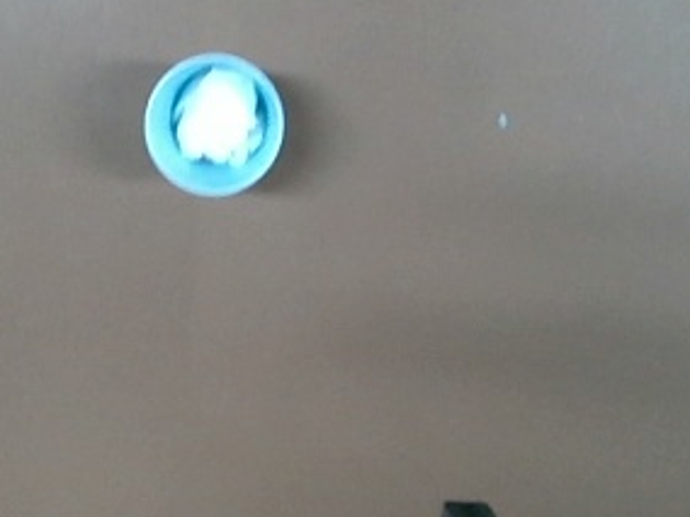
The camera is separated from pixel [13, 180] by 59.2 centimetres.
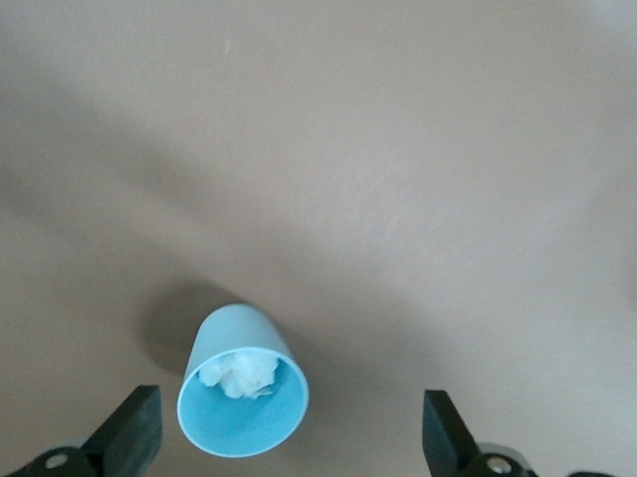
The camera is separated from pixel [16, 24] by 24.9 centimetres.
